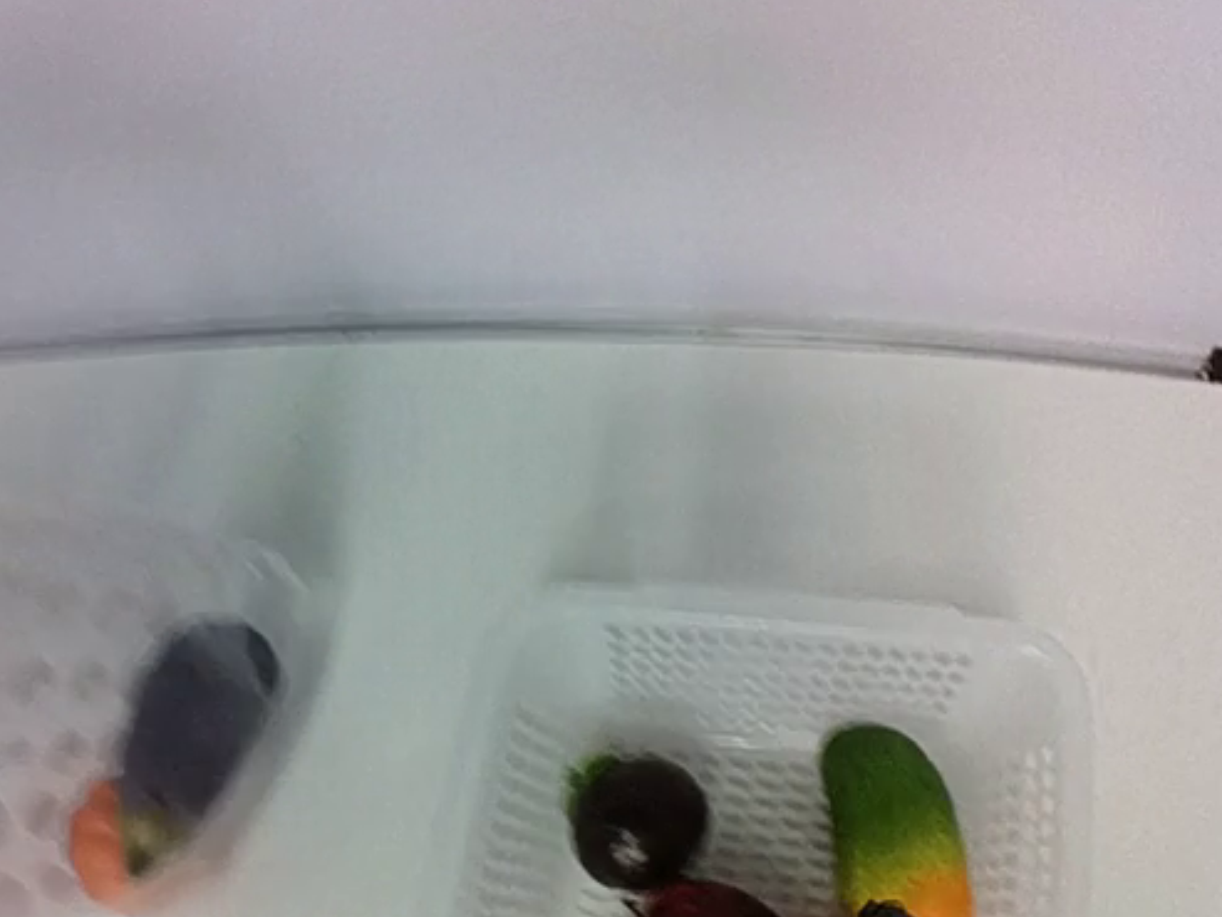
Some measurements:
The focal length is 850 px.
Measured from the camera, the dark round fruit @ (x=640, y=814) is 359 mm away.
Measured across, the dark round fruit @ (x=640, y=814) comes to 61 mm.
